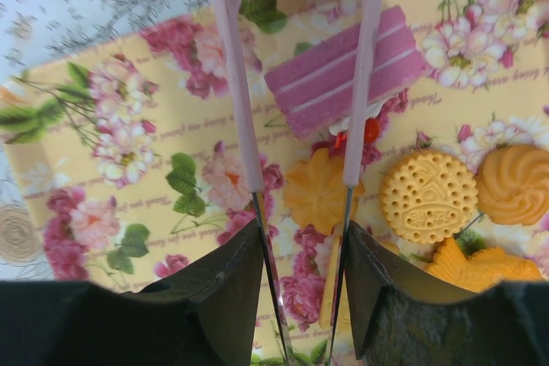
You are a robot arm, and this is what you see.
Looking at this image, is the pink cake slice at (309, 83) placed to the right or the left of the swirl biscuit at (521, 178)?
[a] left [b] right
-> a
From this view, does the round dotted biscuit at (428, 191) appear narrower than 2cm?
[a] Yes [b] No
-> b
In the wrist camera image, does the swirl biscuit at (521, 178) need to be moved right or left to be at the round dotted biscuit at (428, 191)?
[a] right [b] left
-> b
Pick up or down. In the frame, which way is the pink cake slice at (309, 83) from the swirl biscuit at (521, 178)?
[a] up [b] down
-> a
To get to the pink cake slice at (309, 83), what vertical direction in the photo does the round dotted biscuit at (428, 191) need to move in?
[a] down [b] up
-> b
